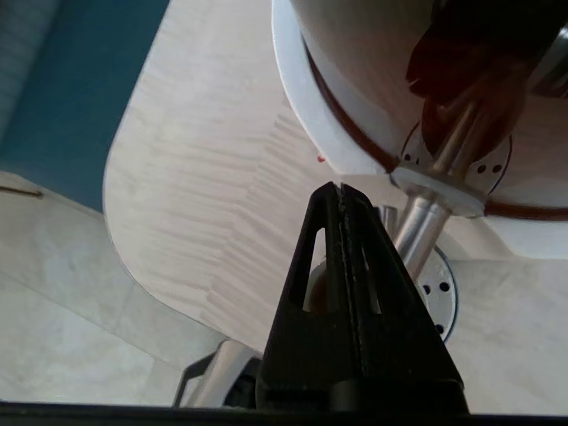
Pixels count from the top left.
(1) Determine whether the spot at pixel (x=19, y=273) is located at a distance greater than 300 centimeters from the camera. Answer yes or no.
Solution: no
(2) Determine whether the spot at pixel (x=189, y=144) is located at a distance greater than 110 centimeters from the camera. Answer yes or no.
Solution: no
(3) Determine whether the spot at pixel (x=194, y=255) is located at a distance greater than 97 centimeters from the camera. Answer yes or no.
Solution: no
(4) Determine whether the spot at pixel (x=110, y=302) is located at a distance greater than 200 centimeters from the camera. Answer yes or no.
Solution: no
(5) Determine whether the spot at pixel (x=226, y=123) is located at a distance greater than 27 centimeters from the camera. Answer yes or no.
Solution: yes
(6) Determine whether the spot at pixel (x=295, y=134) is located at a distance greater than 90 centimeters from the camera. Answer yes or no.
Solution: no
